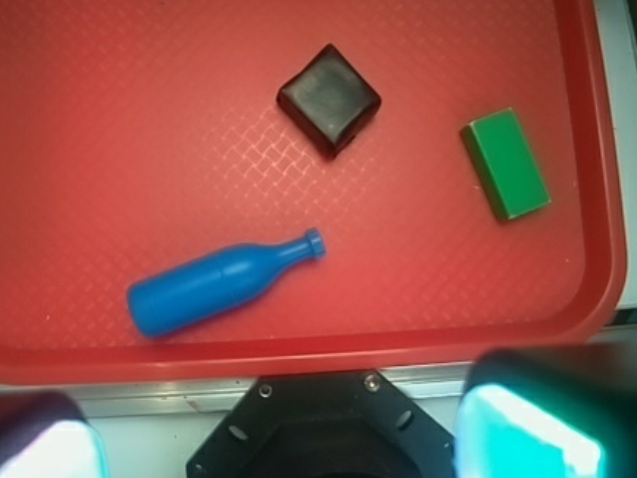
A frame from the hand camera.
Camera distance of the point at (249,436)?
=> About 25.6cm.
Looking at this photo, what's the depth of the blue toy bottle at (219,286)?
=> About 26.8cm.
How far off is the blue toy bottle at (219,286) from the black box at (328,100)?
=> About 12.7cm.
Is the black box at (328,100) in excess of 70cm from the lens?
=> No.
